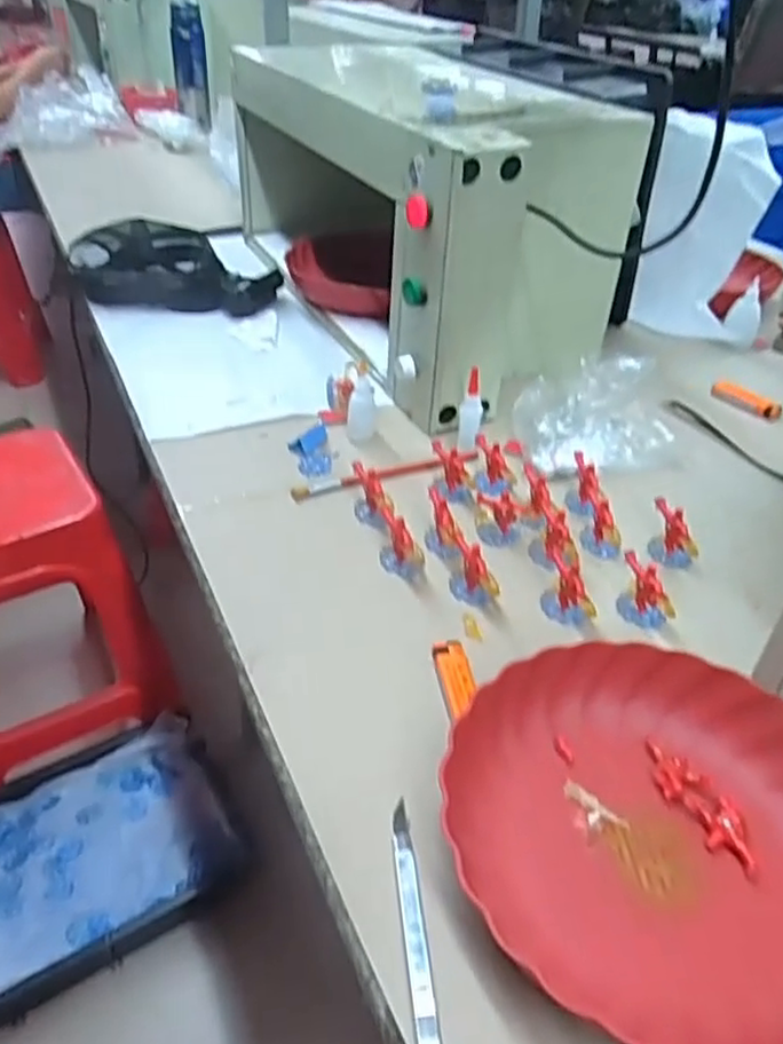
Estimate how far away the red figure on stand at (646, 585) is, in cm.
59.7
